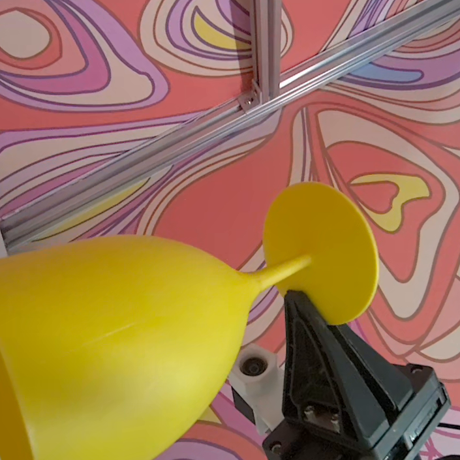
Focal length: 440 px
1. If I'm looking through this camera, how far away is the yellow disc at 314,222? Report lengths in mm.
Depth: 231mm.
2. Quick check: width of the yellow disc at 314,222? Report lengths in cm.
That'd be about 7.1cm.
